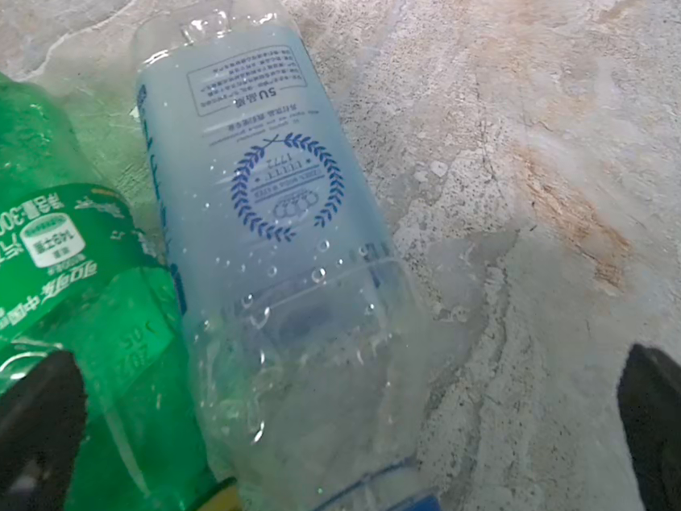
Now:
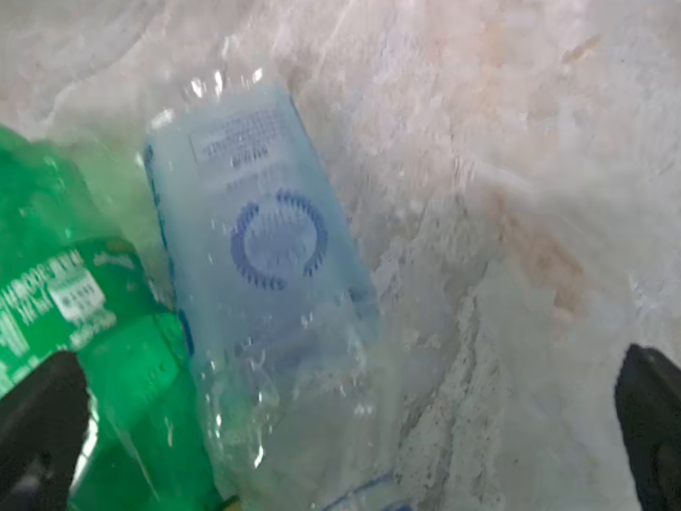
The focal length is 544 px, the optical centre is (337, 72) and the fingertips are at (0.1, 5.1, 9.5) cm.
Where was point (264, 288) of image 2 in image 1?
[269, 239]
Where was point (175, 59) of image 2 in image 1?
[177, 10]
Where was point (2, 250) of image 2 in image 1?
out of view
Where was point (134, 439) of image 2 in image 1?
[118, 411]
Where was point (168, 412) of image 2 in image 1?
[157, 380]
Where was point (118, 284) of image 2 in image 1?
[101, 232]
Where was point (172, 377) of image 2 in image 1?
[162, 343]
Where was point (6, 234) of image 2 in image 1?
out of view
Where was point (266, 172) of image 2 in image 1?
[274, 114]
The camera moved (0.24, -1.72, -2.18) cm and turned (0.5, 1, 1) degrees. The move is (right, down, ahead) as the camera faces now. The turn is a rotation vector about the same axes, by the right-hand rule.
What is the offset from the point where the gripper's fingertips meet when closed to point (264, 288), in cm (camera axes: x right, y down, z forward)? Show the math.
Same point in image 1: (269, 239)
Lens distortion: small, but non-square pixels can throw off triangulation
Depth ≈ 15.9 cm
Right of the camera ≈ -2.1 cm
Down from the camera ≈ 5.9 cm
Offset = (right, down, depth) - fingertips = (-2.1, 5.9, 15.9) - (0.1, 5.1, 9.5) = (-2.2, 0.8, 6.4) cm
Would closing now pinch that exact spot? no
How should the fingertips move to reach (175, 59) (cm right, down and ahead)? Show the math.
Same point in image 1: (177, 10)
Lens distortion: small, but non-square pixels can throw off triangulation
Depth ≈ 27.9 cm
Right of the camera = (x - centre x) · depth / focal length = (175 - 337) · 27.9 / 544 = -8.3 cm
Down from the camera = (y - centre y) · depth / focal length = (59 - 72) · 27.9 / 544 = -0.7 cm
Offset = (right, down, depth) - fingertips = (-8.3, -0.7, 27.9) - (0.1, 5.1, 9.5) = (-8.4, -5.8, 18.4) cm
Would closing now pinch that exact spot? no
